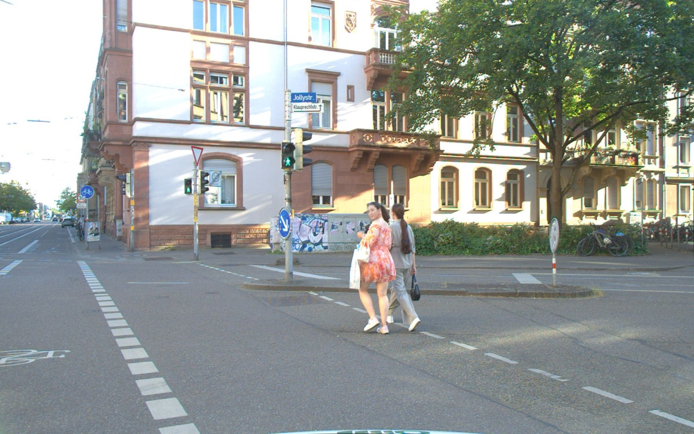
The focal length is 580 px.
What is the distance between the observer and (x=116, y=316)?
8983 mm

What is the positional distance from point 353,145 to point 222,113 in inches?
330

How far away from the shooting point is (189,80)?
2704 centimetres

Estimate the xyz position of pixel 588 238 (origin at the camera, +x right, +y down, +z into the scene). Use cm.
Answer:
(902, 91, 2229)

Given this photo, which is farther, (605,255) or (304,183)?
(304,183)

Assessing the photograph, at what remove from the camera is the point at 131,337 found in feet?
24.3

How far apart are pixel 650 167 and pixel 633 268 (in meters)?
25.4

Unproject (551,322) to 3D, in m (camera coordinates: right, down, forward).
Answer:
(2.96, 1.55, 8.72)

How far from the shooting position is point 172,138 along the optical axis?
87.2ft

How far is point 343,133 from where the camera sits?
3038cm

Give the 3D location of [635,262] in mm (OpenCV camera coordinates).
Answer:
(9777, 1597, 20183)

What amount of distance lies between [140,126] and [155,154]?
1322 millimetres

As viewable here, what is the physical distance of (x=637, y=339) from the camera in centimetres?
754

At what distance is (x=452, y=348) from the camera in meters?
6.93

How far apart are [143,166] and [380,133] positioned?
1171cm

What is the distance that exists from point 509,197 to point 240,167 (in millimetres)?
17240

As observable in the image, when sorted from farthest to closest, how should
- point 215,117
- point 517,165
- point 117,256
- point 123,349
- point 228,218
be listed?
point 517,165 > point 215,117 > point 228,218 > point 117,256 > point 123,349

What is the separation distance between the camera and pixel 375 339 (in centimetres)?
752

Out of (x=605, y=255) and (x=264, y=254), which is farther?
(x=264, y=254)

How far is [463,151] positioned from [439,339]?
27.4m

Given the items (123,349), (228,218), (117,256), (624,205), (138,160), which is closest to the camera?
(123,349)

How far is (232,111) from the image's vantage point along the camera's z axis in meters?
28.0

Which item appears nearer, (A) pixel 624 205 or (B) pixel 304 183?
(B) pixel 304 183
